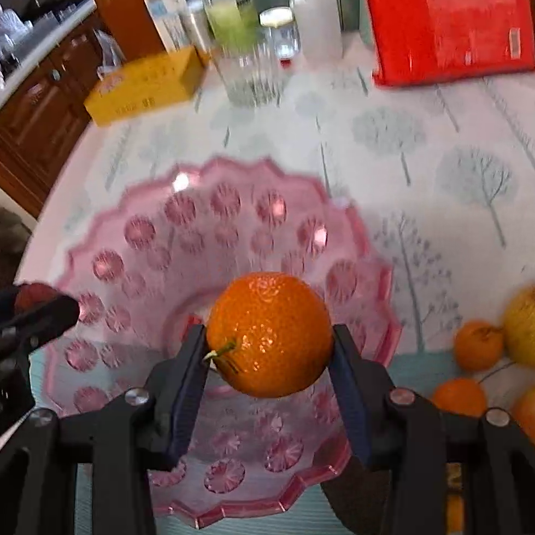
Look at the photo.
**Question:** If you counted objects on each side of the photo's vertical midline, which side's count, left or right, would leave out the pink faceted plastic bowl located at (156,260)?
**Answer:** right

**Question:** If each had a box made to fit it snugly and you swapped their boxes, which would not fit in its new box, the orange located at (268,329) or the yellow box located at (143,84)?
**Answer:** the yellow box

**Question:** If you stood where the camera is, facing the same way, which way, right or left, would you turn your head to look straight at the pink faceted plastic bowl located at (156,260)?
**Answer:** left

